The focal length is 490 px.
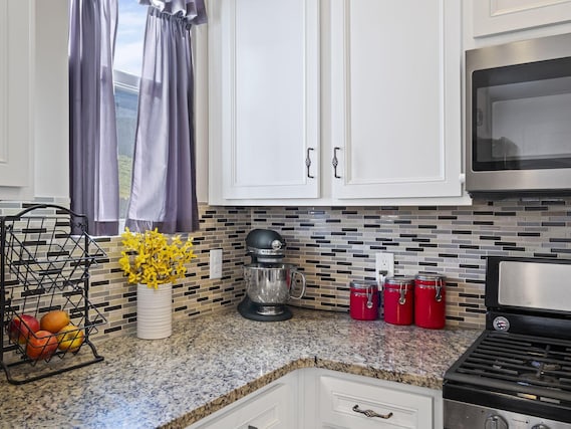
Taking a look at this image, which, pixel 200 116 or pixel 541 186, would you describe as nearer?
pixel 541 186

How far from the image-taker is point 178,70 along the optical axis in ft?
6.33

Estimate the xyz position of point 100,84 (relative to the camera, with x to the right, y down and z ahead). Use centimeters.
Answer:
(-61, -43, 162)

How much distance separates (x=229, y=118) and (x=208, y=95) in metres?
0.16

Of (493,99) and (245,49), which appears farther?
(245,49)

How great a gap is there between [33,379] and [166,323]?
499 mm

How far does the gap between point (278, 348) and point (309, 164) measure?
0.68 m

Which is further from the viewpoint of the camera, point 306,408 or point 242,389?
point 306,408

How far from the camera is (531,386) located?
1.18 m

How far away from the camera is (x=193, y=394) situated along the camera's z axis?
117 cm

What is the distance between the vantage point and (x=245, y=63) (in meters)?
1.98

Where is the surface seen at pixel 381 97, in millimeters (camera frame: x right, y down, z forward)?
(333, -403, 1687)

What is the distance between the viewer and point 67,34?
1.51 m

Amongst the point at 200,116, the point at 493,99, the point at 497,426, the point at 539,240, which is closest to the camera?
the point at 497,426

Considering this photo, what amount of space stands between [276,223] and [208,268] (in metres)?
0.41

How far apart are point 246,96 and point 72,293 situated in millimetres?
998

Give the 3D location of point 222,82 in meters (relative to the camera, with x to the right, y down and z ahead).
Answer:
(-0.27, -0.55, 2.05)

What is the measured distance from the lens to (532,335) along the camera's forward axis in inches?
62.8

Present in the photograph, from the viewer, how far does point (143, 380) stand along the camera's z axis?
1.26 meters

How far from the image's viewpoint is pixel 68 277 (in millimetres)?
1502

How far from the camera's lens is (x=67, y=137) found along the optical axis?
1.51m

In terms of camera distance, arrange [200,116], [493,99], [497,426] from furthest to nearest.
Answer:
[200,116] → [493,99] → [497,426]

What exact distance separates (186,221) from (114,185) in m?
0.36
